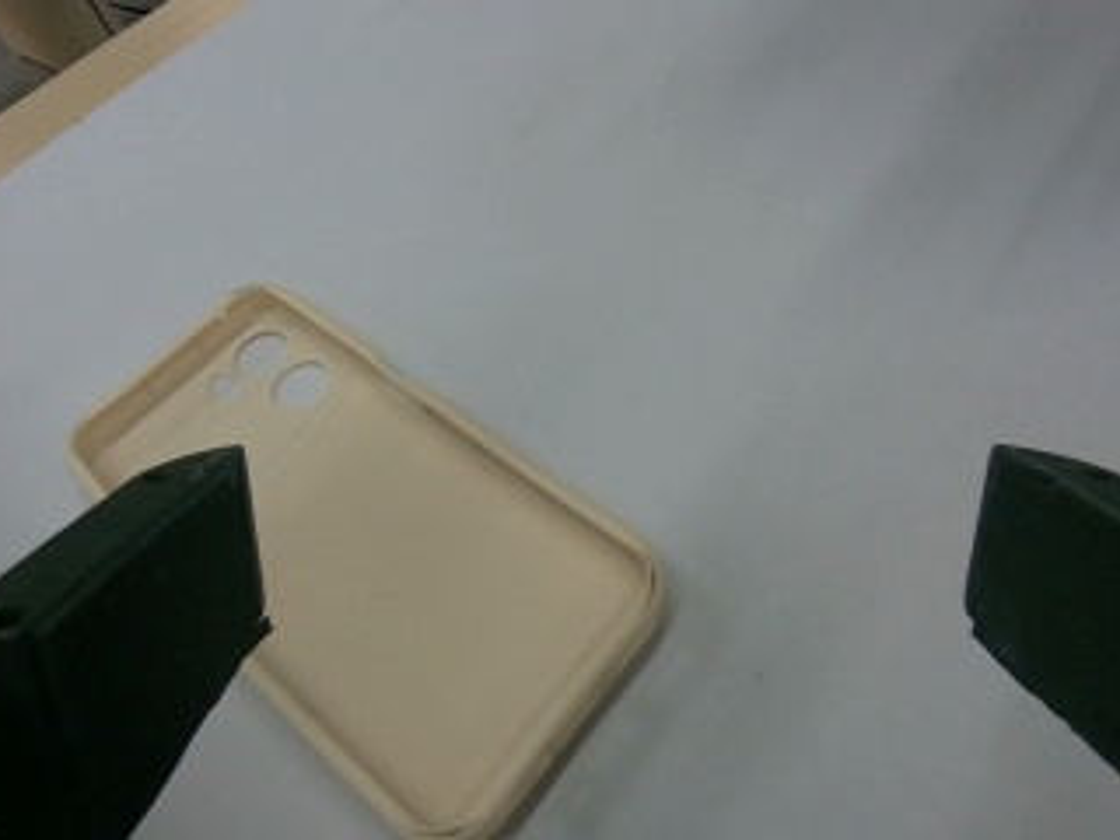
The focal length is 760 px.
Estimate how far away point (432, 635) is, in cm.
18.4
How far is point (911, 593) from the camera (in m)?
0.174
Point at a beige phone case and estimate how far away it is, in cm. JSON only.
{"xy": [463, 593], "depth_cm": 18.9}
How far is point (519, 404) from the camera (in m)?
0.219
